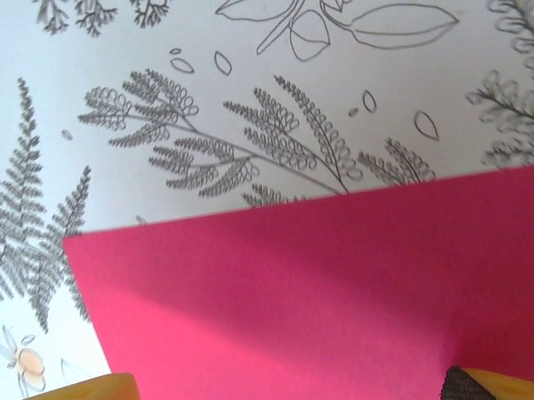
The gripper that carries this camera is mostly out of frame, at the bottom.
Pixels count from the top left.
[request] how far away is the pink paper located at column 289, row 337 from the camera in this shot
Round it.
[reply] 4 inches
